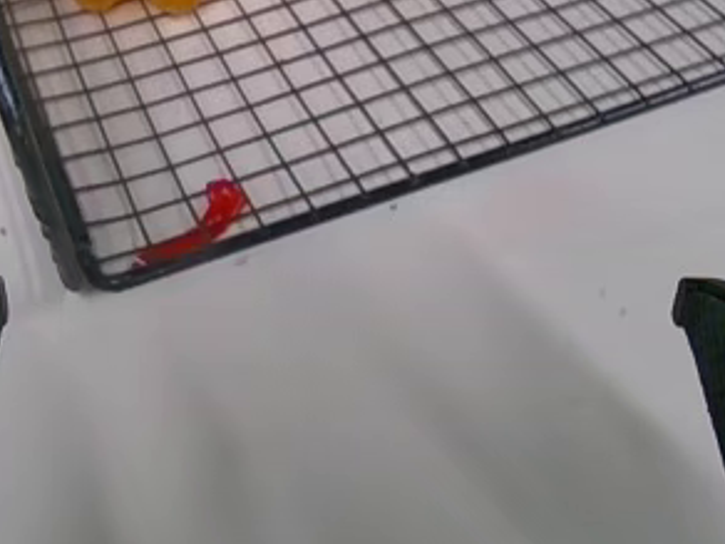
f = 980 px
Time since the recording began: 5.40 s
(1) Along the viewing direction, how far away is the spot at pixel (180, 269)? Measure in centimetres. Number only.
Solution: 21.8
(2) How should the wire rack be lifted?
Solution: Grip it by its thick outer frame and keep it level so nothing on it slides off.
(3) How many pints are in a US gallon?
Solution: There are 8 US pints in a US gallon.
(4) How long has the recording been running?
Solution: The recording has been running for 5.40 s.
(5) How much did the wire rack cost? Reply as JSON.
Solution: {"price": null, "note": "can't tell from the photo"}
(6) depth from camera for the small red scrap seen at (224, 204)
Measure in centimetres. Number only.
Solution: 23.0
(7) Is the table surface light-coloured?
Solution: Yes, it's whitish.
